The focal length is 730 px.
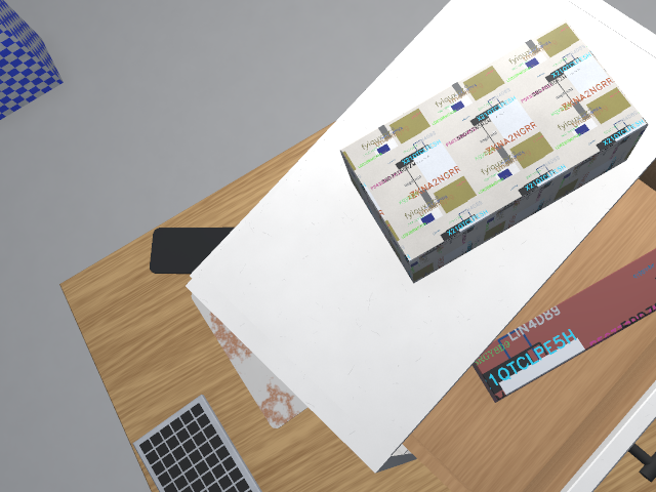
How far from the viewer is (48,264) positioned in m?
2.096

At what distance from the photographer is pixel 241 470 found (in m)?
1.087

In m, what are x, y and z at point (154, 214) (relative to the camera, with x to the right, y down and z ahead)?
(-0.495, -0.089, 2.085)

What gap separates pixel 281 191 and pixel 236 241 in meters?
0.051

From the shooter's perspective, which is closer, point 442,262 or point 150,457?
point 442,262

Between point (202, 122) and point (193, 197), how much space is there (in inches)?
9.09

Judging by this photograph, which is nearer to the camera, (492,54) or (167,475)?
(492,54)

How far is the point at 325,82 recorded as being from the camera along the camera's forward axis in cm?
210.8

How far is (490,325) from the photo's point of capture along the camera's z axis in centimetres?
49.9

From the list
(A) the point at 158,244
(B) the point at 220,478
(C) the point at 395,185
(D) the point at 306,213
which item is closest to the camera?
(C) the point at 395,185

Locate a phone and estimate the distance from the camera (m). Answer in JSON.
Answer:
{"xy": [183, 248], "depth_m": 1.199}

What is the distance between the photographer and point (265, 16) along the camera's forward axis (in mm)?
2198

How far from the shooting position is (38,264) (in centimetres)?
210.1

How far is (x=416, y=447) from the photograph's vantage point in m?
0.526

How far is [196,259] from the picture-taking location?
1191mm

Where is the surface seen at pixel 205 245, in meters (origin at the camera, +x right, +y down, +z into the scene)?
(-0.200, -0.001, 1.195)

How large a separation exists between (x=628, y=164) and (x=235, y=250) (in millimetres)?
288

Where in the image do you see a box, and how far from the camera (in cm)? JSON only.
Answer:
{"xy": [493, 150], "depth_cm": 46.7}

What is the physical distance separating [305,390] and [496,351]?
0.180 metres
